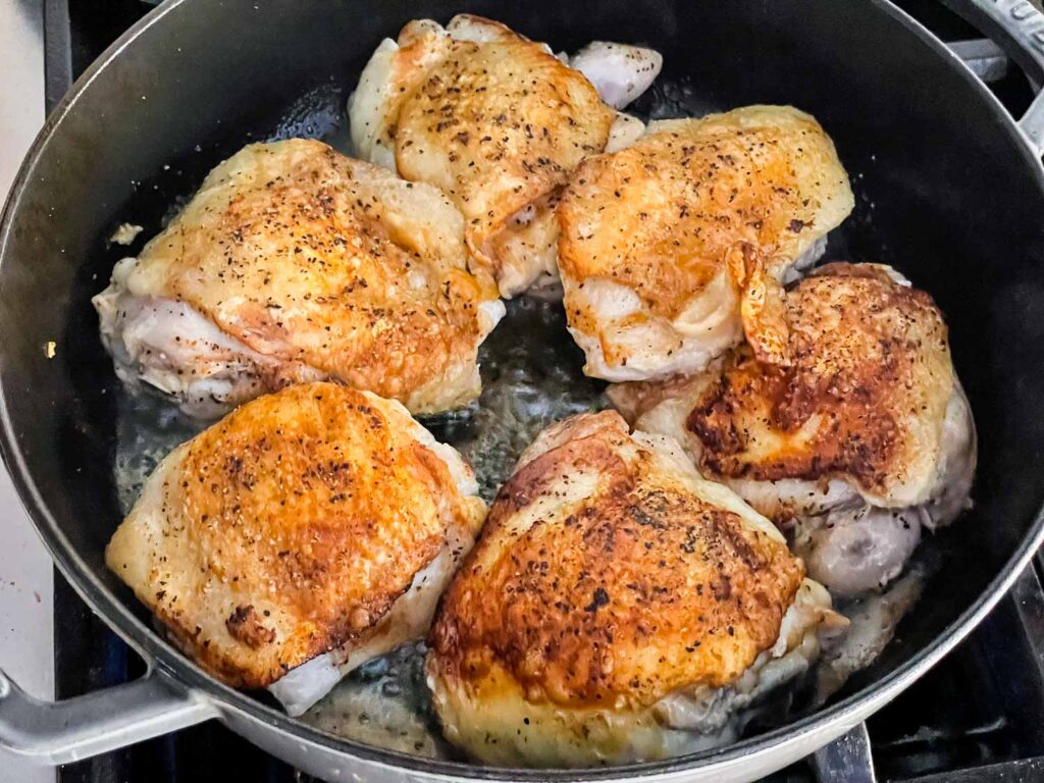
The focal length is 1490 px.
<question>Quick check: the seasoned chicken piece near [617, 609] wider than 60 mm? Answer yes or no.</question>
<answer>yes</answer>
